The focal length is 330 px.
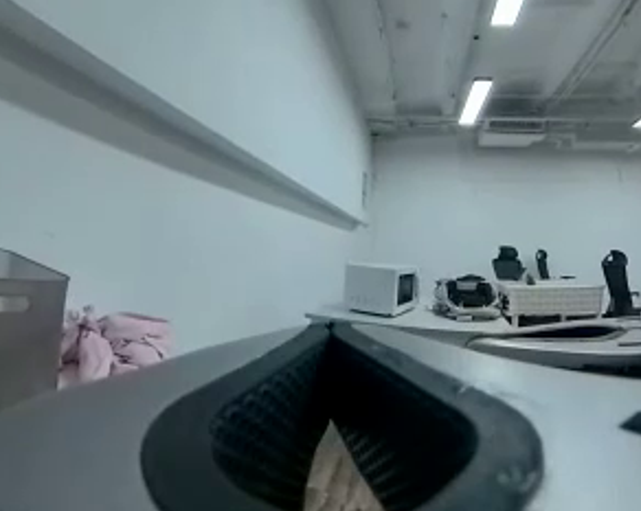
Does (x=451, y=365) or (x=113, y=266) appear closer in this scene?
(x=451, y=365)

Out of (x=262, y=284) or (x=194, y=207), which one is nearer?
(x=194, y=207)

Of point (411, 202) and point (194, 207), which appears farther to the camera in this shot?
point (411, 202)

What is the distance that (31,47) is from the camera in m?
0.536

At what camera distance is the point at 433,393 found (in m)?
0.074

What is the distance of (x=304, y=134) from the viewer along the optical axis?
201.4 cm

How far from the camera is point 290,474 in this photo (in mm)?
97

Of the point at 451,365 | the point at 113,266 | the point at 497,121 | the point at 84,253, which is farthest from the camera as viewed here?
the point at 497,121

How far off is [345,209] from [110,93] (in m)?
2.693

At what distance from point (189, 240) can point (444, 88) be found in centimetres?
376.7

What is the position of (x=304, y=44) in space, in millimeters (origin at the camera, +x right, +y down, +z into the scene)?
(-110, -1353, 1850)

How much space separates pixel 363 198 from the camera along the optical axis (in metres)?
4.367

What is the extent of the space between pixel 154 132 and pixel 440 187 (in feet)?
14.584

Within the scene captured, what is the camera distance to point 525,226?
4.463 m

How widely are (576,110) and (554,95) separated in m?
0.519

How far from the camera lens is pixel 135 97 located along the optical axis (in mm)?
843

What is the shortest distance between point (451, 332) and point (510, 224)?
3.831m

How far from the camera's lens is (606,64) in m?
2.854

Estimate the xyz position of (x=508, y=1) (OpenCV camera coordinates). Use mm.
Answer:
(1311, -1649, 1623)

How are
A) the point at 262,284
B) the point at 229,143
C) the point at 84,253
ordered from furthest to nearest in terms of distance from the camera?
the point at 262,284
the point at 229,143
the point at 84,253

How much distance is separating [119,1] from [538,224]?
5356 mm

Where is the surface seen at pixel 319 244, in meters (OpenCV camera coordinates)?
(-0.010, -0.098, 3.081)

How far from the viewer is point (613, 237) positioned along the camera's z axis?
4.149 metres
